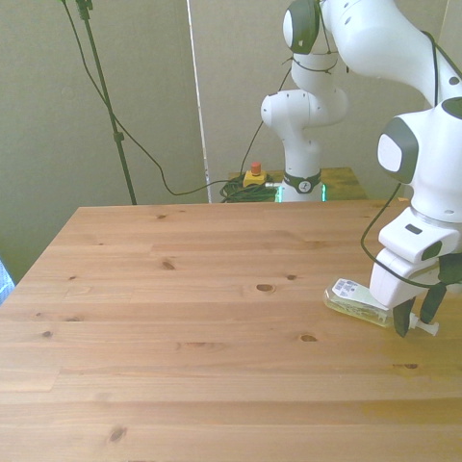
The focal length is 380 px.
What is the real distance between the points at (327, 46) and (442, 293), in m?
0.52
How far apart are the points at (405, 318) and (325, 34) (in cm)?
54.5
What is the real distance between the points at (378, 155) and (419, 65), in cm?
17.8
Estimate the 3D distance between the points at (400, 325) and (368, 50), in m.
0.44
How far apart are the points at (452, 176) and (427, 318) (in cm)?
27.5
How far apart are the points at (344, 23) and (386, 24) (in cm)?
7.0
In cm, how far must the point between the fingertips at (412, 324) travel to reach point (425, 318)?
2.7
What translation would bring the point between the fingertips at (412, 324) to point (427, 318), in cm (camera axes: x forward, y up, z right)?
0.3, 1.0, 2.6
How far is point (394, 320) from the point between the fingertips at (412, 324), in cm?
4.3
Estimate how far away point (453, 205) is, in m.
0.45
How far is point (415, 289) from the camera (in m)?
0.52
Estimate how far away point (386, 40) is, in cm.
58.8
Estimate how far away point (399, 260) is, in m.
0.48
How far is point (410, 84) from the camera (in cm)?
63.3
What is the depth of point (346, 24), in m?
0.61
